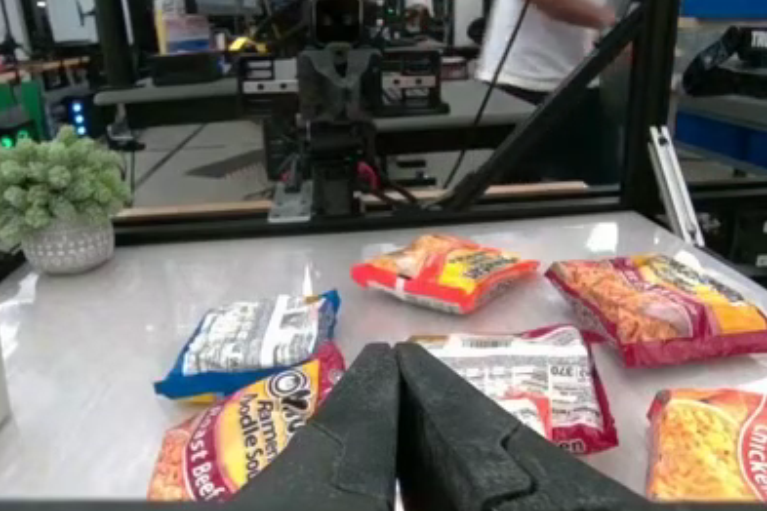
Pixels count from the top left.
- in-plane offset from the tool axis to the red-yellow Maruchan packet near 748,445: 18.4 cm right / 12.3 cm down
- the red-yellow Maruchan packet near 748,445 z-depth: 29.7 cm
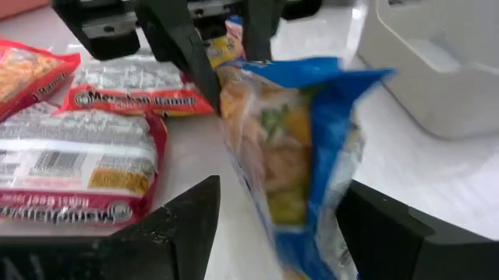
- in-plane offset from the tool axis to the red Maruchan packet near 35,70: 22.6 cm left / 3.4 cm up
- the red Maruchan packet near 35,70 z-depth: 25.0 cm
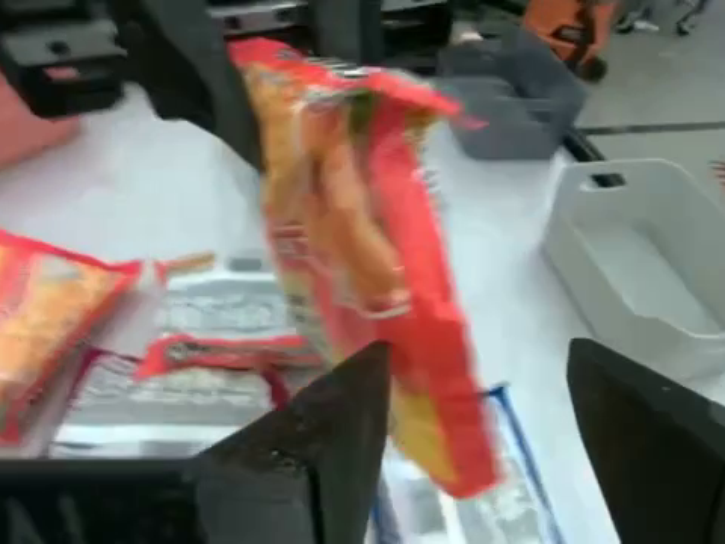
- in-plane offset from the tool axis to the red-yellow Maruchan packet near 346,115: 2.8 cm left / 5.1 cm up
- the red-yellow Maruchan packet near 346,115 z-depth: 10.2 cm
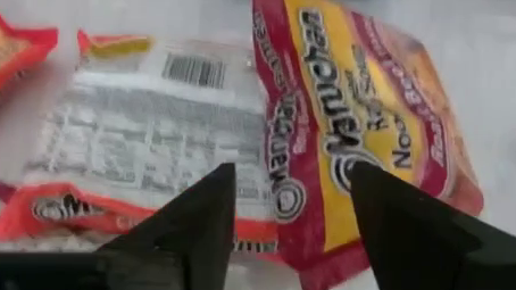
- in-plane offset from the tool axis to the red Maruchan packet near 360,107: 3.2 cm right / 0.5 cm up
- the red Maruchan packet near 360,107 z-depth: 15.1 cm
